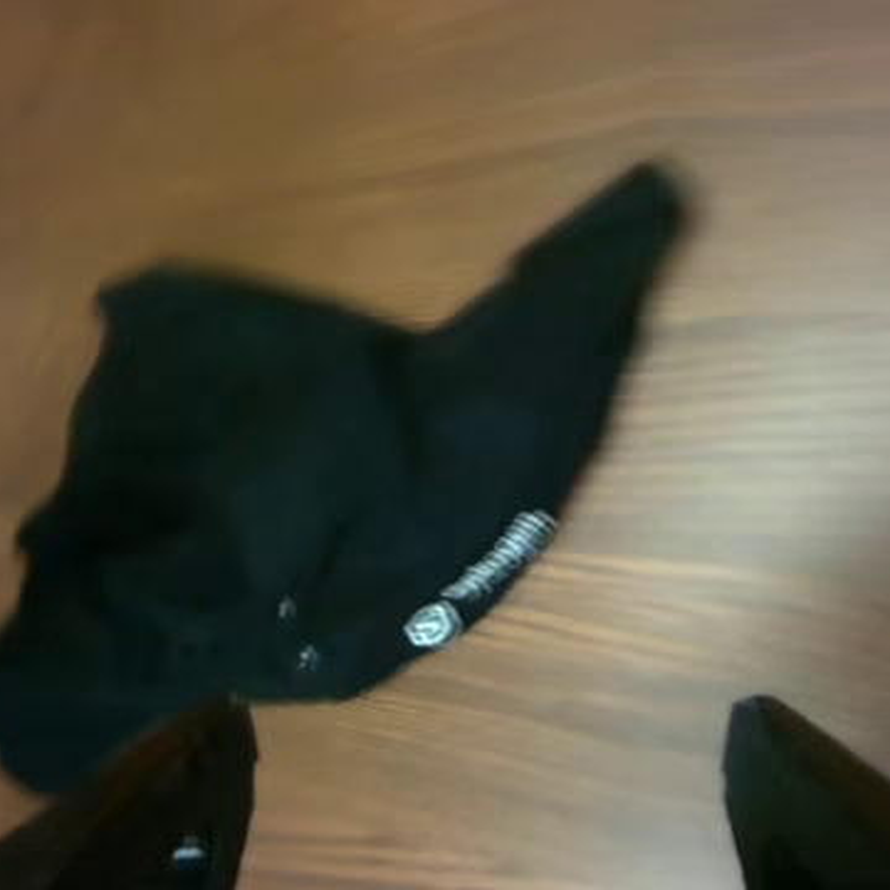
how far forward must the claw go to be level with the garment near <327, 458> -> 33.6 cm.
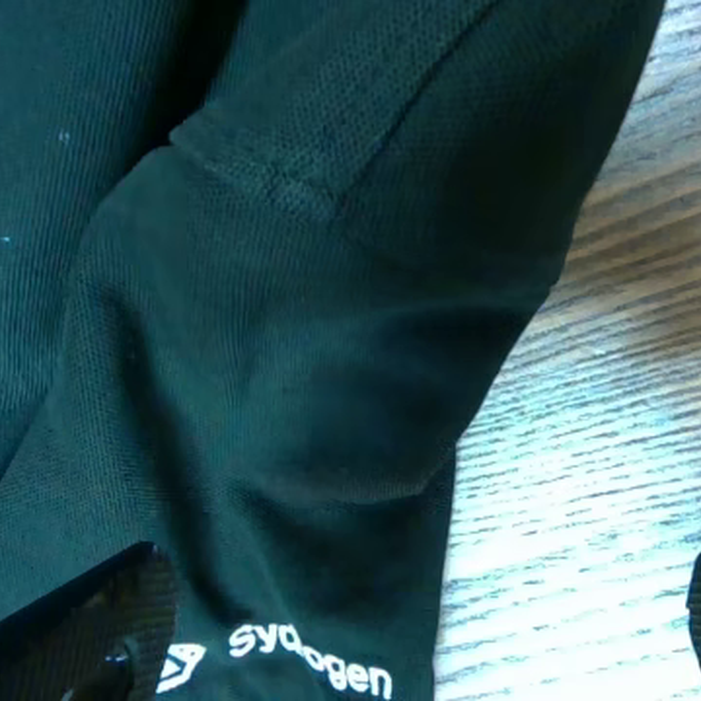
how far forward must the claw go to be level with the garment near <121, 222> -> 5.9 cm.
